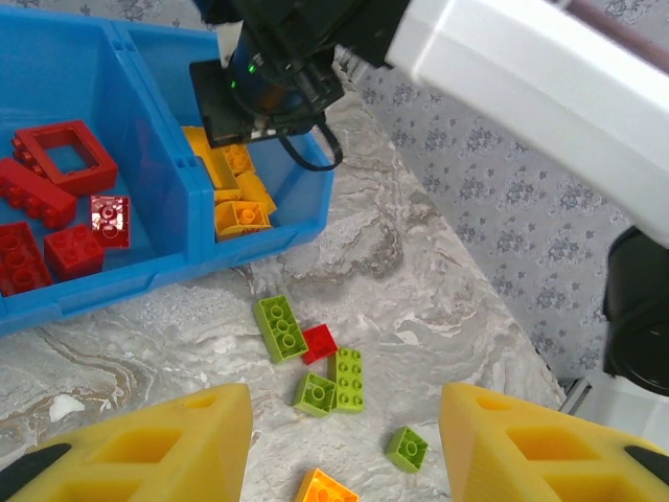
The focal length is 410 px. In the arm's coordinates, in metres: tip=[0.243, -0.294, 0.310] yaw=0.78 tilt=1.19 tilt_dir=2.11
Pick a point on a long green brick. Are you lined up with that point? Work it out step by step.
Long green brick: pixel (279, 327)
Going straight down, the gripper lands: below the picture
Gap right in the picture ≈ 0.085 m
Gap up in the picture ≈ 0.171 m
Picture right, in the arm's axes = (cos(yaw), sin(yaw)) = (cos(0.78), sin(0.78)) = (0.711, 0.703)
Picture up, in the arm's axes = (-sin(yaw), cos(yaw)) = (-0.703, 0.711)
Move = gap right · picture right + gap up · picture up = 0.085 · (0.711, 0.703) + 0.171 · (-0.703, 0.711) = (-0.060, 0.181) m
Target = tip + move = (0.243, -0.294) + (-0.060, 0.181) = (0.183, -0.113) m
Length of the move = √((-0.060)² + 0.181²) = 0.191 m
Lined up (within 0.02 m)? 0.191 ≥ 0.02, so no
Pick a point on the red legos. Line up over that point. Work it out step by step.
Red legos: pixel (47, 224)
Going straight down, the gripper lands: below the picture
Gap right in the picture ≈ -0.140 m
Gap up in the picture ≈ 0.206 m
Picture right, in the arm's axes = (cos(yaw), sin(yaw)) = (cos(0.78), sin(0.78)) = (0.711, 0.703)
Picture up, in the arm's axes = (-sin(yaw), cos(yaw)) = (-0.703, 0.711)
Move = gap right · picture right + gap up · picture up = -0.140 · (0.711, 0.703) + 0.206 · (-0.703, 0.711) = (-0.244, 0.048) m
Target = tip + move = (0.243, -0.294) + (-0.244, 0.048) = (-0.001, -0.246) m
Length of the move = √((-0.244)² + 0.048²) = 0.249 m
Already lined up (within 0.02 m)? 0.249 ≥ 0.02, so no
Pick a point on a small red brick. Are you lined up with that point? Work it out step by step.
Small red brick: pixel (319, 341)
Going straight down, the gripper lands: below the picture
Gap right in the picture ≈ 0.126 m
Gap up in the picture ≈ 0.162 m
Picture right, in the arm's axes = (cos(yaw), sin(yaw)) = (cos(0.78), sin(0.78)) = (0.711, 0.703)
Picture up, in the arm's axes = (-sin(yaw), cos(yaw)) = (-0.703, 0.711)
Move = gap right · picture right + gap up · picture up = 0.126 · (0.711, 0.703) + 0.162 · (-0.703, 0.711) = (-0.024, 0.204) m
Target = tip + move = (0.243, -0.294) + (-0.024, 0.204) = (0.219, -0.090) m
Length of the move = √((-0.024)² + 0.204²) = 0.205 m
Lined up (within 0.02 m)? 0.205 ≥ 0.02, so no
